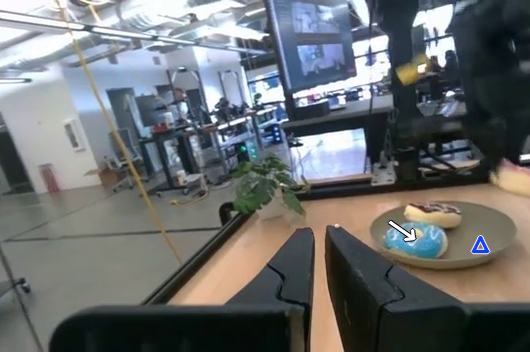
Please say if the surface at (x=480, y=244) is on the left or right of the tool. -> To reach the surface at (x=480, y=244), the hand has to go right.
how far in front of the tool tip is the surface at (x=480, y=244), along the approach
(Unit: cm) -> The along-axis distance from the fingertips to the surface at (x=480, y=244) works out to 27.8 centimeters.
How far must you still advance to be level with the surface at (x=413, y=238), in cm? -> The axial distance from the jaws to the surface at (x=413, y=238) is 28.9 centimeters.
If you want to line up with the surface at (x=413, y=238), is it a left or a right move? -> The surface at (x=413, y=238) is positioned to the gripper's right.
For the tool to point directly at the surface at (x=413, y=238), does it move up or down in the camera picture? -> To face the surface at (x=413, y=238) head-on, the arm should shift in its camera frame down.
